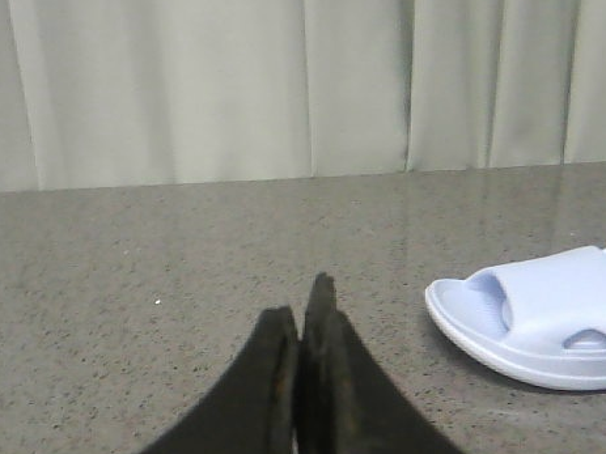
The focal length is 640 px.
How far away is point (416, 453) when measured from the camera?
0.243 ft

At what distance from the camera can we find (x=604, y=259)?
42.1 centimetres

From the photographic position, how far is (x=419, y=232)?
0.613 meters

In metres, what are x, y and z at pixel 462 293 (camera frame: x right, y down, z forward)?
(0.112, 0.047, 0.450)

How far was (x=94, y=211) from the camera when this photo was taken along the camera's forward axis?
687 mm

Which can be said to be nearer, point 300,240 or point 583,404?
point 583,404

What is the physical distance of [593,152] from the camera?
2.575ft

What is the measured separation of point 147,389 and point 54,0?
17.59 inches

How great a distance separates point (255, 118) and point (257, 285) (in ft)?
0.877

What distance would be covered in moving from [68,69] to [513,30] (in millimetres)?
488

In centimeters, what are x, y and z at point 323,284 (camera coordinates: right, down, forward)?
(0.4, 1.2, 13.0)

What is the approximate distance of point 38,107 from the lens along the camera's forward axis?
706 millimetres

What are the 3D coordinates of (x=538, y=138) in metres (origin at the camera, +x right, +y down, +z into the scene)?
(0.286, -0.108, 0.776)

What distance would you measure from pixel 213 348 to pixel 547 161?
20.69 inches

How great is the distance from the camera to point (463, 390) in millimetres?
400

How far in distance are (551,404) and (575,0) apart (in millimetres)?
519

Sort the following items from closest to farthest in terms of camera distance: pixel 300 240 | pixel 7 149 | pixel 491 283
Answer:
pixel 491 283, pixel 300 240, pixel 7 149

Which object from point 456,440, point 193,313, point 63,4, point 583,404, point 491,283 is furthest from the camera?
point 63,4

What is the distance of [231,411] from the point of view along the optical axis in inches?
3.23

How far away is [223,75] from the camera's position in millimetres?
710

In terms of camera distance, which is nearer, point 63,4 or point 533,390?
point 533,390

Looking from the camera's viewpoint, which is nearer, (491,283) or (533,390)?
(533,390)
